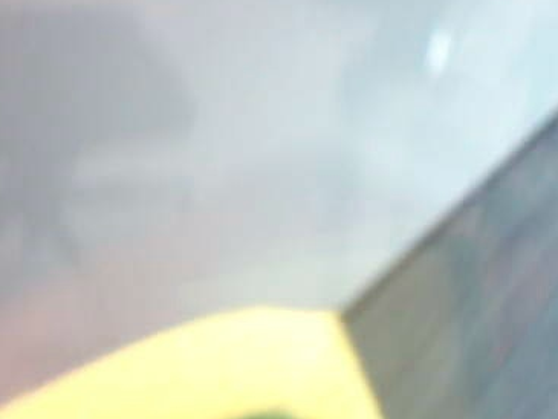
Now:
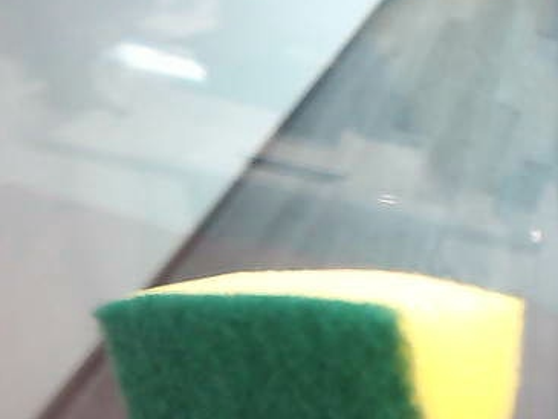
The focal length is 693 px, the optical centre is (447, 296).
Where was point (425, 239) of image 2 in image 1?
out of view
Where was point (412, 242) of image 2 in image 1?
out of view
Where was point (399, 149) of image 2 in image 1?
out of view
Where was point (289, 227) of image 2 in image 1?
[531, 234]
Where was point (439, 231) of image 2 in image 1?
out of view
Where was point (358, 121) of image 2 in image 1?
out of view
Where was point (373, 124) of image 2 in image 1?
out of view
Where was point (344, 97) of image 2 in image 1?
out of view
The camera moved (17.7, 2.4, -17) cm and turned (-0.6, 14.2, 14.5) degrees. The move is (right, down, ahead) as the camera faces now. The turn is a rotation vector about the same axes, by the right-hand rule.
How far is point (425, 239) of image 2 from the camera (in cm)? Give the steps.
Match in image 1: out of view, so can't triangulate
Depth: about 213.7 cm
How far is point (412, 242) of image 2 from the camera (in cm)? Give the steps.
Match in image 1: out of view, so can't triangulate
Depth: about 211.0 cm
